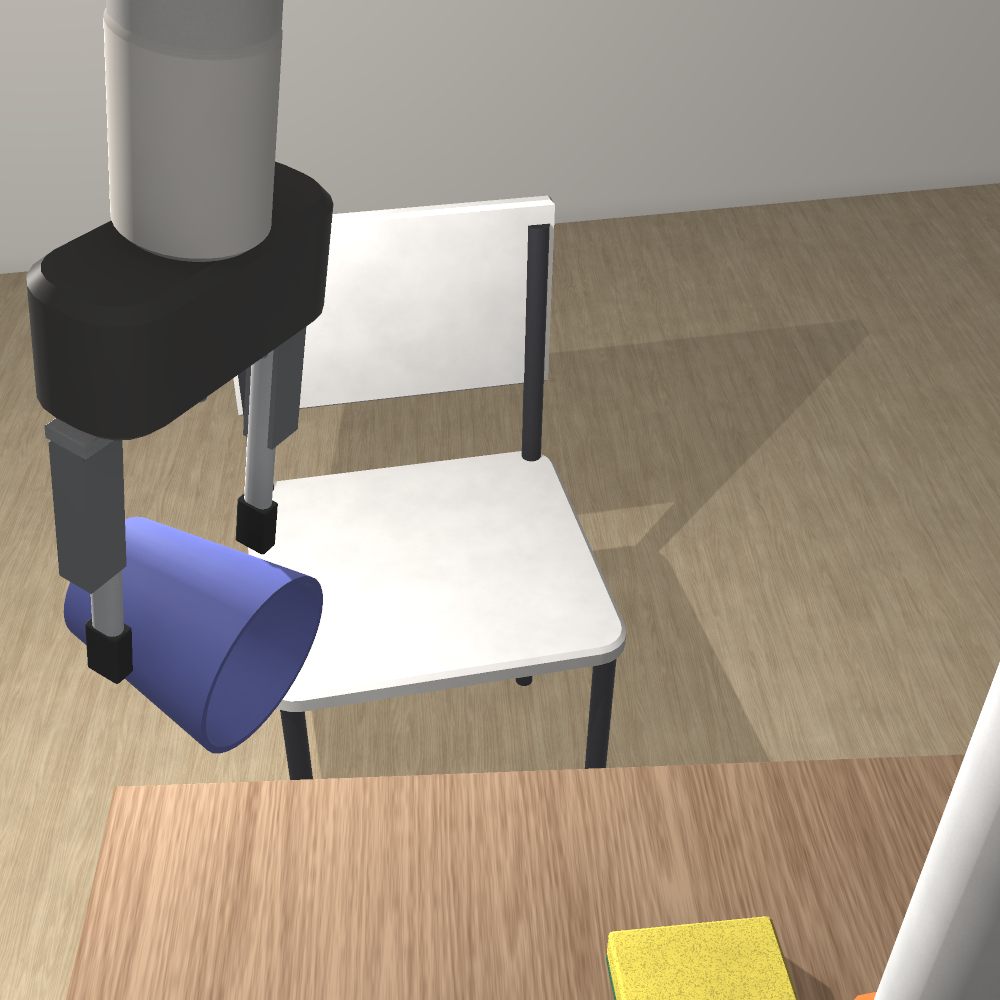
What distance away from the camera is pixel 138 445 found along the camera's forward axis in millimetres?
2600

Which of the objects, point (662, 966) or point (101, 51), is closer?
point (662, 966)

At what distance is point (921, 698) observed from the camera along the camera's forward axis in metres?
2.07

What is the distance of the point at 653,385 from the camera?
2801mm

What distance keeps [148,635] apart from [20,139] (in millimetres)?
2831

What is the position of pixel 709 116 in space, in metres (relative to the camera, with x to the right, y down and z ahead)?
(0.557, -1.019, 3.345)

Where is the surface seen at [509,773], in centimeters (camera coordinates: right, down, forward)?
(0.6, 18.0, 82.8)

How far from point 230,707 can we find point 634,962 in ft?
0.95

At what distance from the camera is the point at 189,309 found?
38.8 cm

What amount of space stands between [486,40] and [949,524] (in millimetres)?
1623

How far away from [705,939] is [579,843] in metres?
0.11

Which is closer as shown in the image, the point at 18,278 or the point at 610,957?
the point at 610,957

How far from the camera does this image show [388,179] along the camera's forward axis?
10.673 feet

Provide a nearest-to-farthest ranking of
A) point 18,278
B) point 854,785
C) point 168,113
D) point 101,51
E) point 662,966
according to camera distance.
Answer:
point 168,113 → point 662,966 → point 854,785 → point 101,51 → point 18,278

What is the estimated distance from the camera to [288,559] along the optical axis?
162.1cm

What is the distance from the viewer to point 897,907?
751 mm

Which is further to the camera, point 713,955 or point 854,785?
point 854,785

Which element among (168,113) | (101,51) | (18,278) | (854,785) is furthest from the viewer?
(18,278)

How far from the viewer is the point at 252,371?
497 millimetres

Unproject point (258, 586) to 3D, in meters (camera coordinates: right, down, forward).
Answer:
(-0.096, 0.034, 0.502)

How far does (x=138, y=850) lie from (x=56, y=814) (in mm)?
1196

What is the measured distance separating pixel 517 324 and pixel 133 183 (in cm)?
130.1

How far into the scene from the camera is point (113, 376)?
15.02 inches
